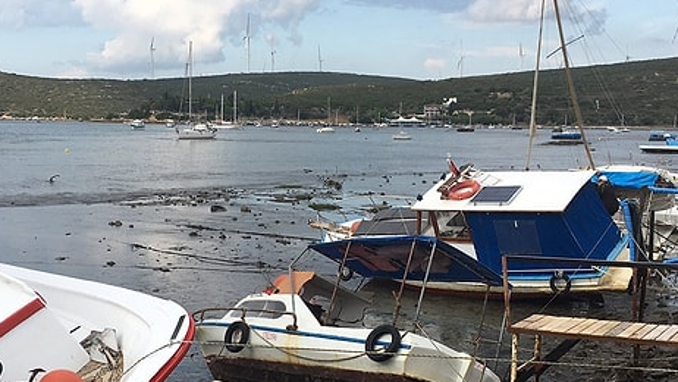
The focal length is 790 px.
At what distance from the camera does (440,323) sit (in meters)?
17.9

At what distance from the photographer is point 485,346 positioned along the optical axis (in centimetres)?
1588

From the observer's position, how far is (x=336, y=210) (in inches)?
1529

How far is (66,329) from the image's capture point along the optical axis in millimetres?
8399

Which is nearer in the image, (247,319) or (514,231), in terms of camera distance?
(247,319)

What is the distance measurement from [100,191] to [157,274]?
84.9 ft

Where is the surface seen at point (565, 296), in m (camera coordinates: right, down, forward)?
(5.43, 2.53, 19.24)

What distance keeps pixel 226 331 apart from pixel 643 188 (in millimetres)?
18541

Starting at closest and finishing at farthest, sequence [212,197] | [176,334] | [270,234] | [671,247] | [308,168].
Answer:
[176,334]
[671,247]
[270,234]
[212,197]
[308,168]

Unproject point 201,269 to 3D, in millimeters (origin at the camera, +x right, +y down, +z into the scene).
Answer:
(-4125, 2360, 23500)

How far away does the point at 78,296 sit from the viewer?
9704mm

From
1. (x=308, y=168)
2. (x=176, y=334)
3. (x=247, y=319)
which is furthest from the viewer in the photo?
(x=308, y=168)

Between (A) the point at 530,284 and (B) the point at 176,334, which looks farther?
(A) the point at 530,284

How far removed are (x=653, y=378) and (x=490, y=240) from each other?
5048mm

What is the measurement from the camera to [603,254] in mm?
18689

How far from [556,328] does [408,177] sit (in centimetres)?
5377

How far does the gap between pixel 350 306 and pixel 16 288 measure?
646cm

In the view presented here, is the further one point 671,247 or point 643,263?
point 671,247

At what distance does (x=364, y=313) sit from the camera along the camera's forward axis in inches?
547

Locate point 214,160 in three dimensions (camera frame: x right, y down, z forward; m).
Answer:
(-12.11, -2.93, 76.73)

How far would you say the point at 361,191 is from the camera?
49.8 meters

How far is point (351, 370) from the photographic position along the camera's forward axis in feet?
35.1

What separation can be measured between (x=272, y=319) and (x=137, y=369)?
417 cm
